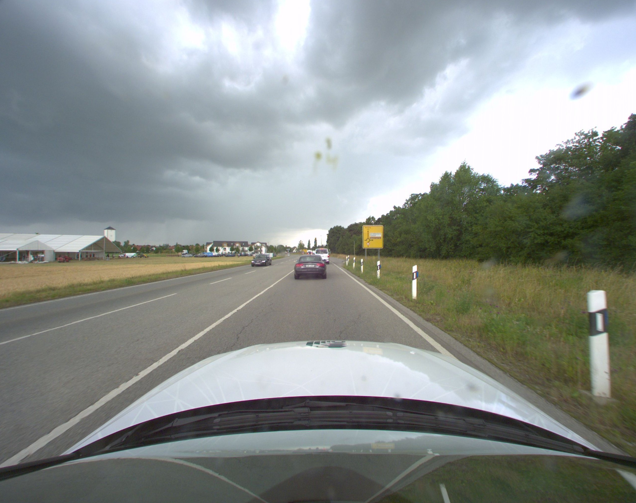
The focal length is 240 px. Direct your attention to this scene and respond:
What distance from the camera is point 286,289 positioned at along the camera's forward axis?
993 cm

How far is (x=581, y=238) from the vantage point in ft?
40.6

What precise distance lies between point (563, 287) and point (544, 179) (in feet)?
74.4

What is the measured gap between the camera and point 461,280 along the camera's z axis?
9.86 metres

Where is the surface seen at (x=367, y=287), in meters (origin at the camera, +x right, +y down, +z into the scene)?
(2.06, 1.47, 9.88)

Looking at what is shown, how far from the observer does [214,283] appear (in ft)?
42.5

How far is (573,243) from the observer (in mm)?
12014

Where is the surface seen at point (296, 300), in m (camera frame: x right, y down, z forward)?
(-0.65, 1.51, 7.50)

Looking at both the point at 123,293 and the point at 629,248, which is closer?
the point at 123,293

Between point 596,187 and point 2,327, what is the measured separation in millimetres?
23104

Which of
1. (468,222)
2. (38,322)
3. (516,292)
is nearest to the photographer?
(38,322)

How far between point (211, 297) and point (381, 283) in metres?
6.98

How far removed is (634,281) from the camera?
21.6 feet

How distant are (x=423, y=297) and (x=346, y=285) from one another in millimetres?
3839

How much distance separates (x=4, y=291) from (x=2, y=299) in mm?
3744

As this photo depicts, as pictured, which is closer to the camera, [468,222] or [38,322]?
[38,322]

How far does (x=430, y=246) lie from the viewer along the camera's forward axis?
25.2 m

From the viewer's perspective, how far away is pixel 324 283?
11.6 metres

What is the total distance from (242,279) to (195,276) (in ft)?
16.6

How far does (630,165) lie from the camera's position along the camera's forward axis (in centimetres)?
994

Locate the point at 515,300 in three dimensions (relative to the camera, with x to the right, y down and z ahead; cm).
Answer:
(558, 136, 669)

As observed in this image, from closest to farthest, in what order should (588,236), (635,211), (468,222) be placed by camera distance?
1. (635,211)
2. (588,236)
3. (468,222)

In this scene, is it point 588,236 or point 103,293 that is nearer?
point 103,293
